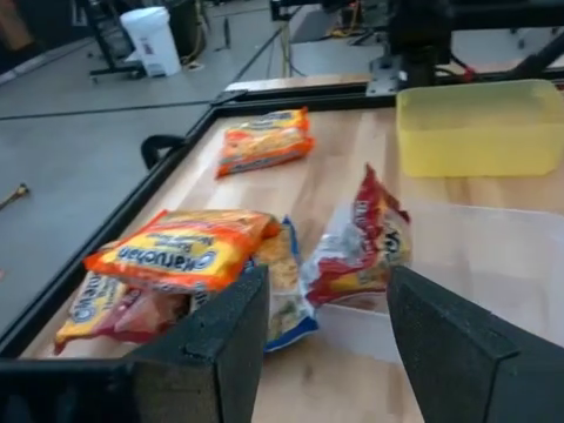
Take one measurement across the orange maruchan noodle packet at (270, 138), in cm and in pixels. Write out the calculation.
Real span ≈ 12.8 cm
Edge pixels: (222, 151), (307, 130)
Span in pixels = √((307 − 222)² + (151 − 130)²) = 88 px
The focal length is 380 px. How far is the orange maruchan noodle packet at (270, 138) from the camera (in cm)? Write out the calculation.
Distance from the camera = focal length × real span / span in pixels = 380 × 12.8 / 88 = 55.3 cm
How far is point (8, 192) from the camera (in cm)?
256.6
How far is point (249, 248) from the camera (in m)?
0.336
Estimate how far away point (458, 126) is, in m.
0.519
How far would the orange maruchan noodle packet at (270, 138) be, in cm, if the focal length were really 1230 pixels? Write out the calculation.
Distance from the camera = focal length × real span / span in pixels = 1230 × 12.8 / 88 = 178.9 cm
